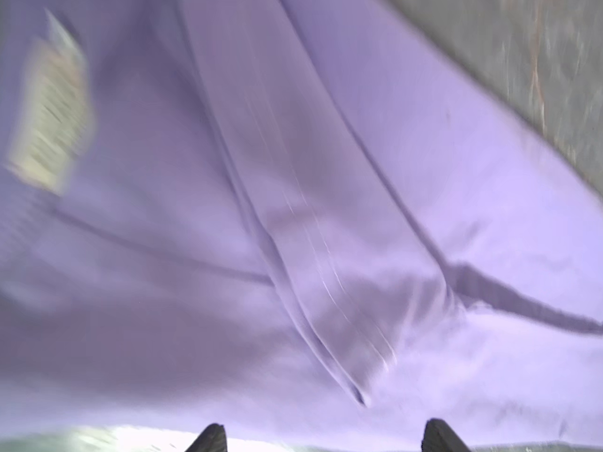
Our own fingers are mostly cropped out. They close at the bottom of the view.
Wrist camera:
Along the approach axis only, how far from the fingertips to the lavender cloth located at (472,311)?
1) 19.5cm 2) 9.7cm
2) 9.7cm
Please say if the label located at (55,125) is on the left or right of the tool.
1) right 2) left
2) left
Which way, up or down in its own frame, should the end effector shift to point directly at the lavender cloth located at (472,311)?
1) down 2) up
1) down
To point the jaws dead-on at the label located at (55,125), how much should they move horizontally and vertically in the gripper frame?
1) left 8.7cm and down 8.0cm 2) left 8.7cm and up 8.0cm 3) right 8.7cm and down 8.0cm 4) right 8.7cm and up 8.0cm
2) left 8.7cm and up 8.0cm
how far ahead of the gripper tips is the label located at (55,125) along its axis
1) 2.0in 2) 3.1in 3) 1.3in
1) 2.0in
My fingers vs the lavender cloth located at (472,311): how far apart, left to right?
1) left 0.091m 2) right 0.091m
2) right 0.091m
